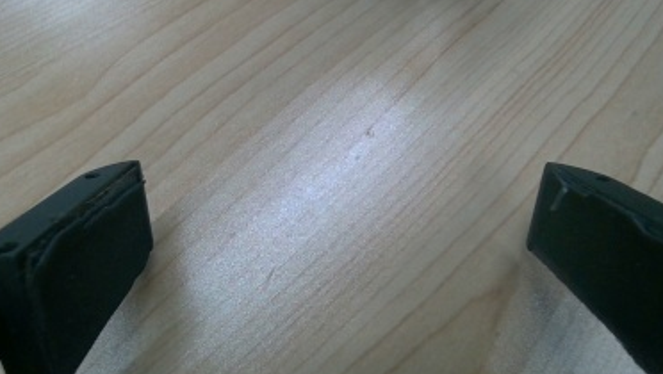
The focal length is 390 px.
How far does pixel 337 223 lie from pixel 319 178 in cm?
1.4

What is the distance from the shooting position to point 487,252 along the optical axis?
0.341 ft

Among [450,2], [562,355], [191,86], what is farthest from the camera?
[450,2]

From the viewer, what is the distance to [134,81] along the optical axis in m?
0.12

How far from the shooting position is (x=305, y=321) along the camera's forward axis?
3.69 inches

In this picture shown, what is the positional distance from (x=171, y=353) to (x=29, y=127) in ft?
0.26

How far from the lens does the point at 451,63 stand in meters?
0.13

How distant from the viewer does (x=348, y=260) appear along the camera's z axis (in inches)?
3.95

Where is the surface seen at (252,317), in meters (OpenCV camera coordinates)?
(-0.019, 0.032, 0.093)

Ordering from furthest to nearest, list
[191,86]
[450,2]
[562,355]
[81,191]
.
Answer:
[450,2], [191,86], [562,355], [81,191]

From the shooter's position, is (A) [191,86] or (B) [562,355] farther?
(A) [191,86]

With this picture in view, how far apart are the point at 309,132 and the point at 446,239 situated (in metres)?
0.05

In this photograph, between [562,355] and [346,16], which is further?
[346,16]

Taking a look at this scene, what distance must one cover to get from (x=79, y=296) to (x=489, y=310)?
89 mm

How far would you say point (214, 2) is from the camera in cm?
13.3

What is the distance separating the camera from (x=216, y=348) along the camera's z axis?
0.294 feet

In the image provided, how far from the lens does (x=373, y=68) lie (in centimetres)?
12.6

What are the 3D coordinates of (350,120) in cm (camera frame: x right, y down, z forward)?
(0.6, -2.0, 11.8)

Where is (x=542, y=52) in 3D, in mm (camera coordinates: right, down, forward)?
(72, -46, 134)

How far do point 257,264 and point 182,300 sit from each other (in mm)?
20

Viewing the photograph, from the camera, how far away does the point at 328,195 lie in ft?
0.35

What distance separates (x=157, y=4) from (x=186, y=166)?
66 mm
